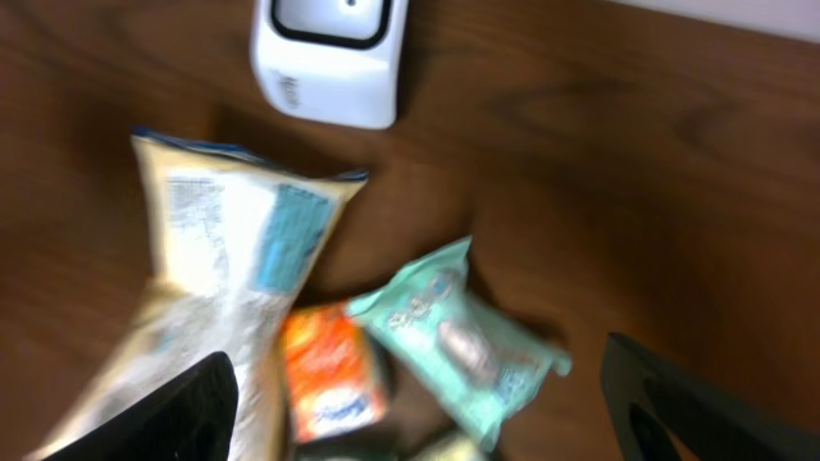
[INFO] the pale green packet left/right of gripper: Right.
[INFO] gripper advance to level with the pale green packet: 11.1 cm.
